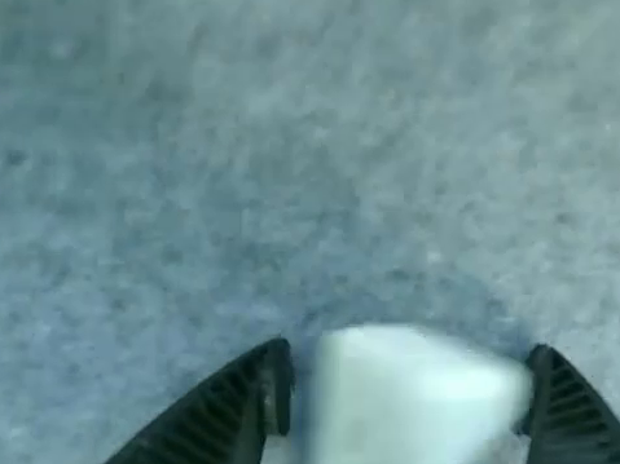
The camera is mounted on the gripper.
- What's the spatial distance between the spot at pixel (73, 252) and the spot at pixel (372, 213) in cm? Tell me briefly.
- Close to 6.2 centimeters.
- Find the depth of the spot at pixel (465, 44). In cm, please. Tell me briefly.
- 12.0 centimeters from the camera.
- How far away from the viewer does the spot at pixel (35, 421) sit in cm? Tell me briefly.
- Approximately 12.2 centimeters.
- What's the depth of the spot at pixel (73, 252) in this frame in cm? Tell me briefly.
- About 12.2 centimeters.
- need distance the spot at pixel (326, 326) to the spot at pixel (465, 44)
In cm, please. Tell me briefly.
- ~6.4 centimeters
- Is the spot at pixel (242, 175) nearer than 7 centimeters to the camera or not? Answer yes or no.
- no
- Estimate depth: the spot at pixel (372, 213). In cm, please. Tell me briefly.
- 12.0 centimeters.
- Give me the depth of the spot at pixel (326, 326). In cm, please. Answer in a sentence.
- I'd estimate 12.0 centimeters.
